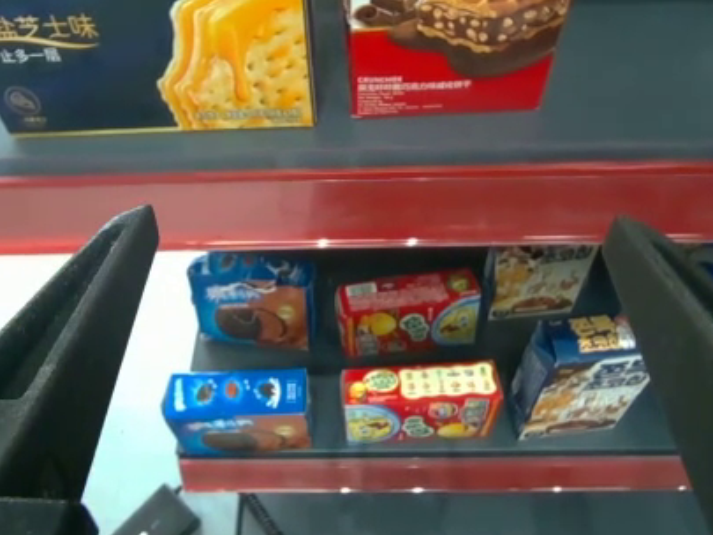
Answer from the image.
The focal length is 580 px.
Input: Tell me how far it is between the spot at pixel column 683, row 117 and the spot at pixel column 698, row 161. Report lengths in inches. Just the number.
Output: 1.7
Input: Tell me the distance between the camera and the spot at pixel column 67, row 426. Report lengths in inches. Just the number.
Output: 3.4
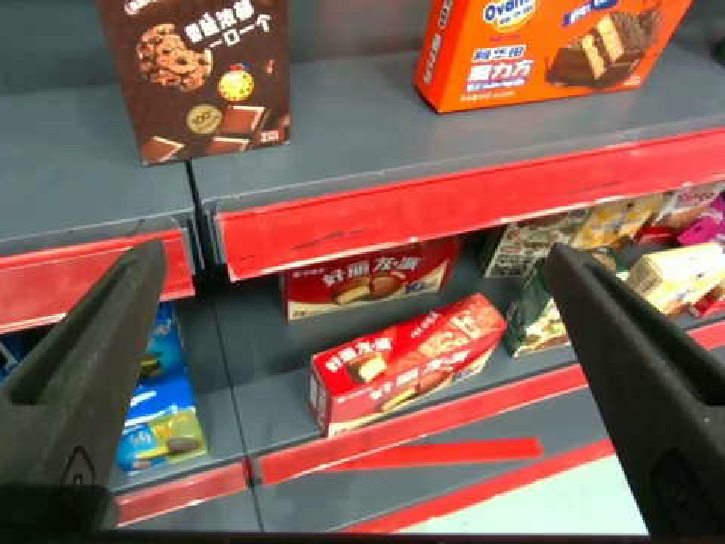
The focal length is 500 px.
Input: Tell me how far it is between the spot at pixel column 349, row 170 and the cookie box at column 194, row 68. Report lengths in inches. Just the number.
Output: 3.8
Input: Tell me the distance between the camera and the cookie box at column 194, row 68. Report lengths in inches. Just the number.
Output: 9.1
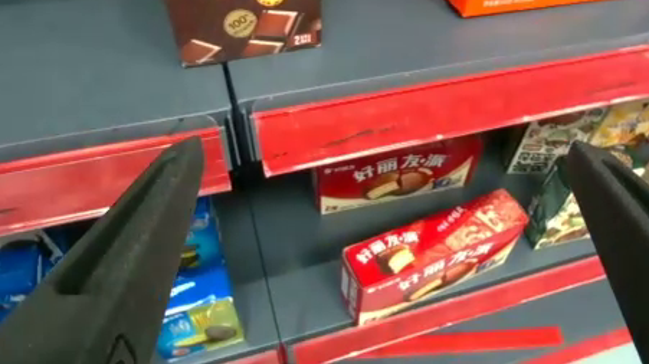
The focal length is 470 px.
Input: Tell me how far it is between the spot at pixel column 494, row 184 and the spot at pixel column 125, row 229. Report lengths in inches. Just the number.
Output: 28.3
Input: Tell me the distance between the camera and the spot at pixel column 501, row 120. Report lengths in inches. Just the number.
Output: 11.7
